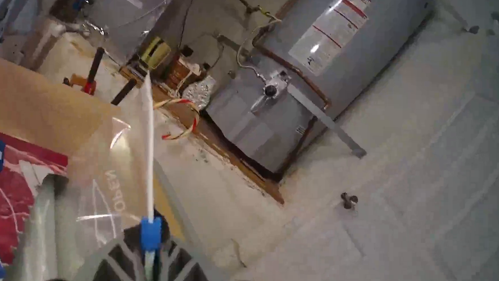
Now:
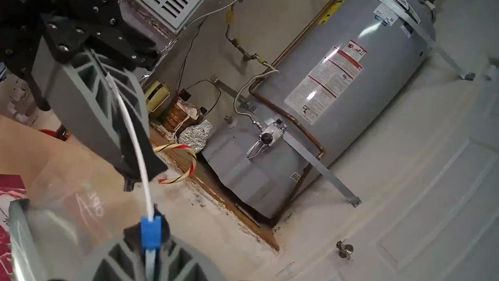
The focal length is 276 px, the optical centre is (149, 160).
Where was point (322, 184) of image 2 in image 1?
[327, 137]
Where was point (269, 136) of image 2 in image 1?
[273, 88]
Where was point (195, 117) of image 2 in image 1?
[198, 73]
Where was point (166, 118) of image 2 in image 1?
[168, 75]
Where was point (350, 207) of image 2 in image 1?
[355, 159]
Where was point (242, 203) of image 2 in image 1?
[247, 158]
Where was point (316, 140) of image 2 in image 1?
[321, 92]
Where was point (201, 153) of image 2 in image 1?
[204, 110]
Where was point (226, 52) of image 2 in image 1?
[229, 5]
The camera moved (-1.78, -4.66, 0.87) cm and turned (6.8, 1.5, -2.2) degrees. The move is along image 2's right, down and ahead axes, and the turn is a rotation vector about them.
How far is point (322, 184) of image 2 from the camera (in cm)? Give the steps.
Match in image 1: (327, 137)
Lens distortion: too large to triangulate
Depth ≈ 151.4 cm
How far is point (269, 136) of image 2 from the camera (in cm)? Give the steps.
Match in image 1: (273, 88)
Lens distortion: small
Without the rotation = (273, 88) rotated by (-6.8, -1.5, 2.2) degrees = (264, 127)
Shift in y = 127 - 136 = -9 px, too small to triangulate
Depth ≈ 133.2 cm
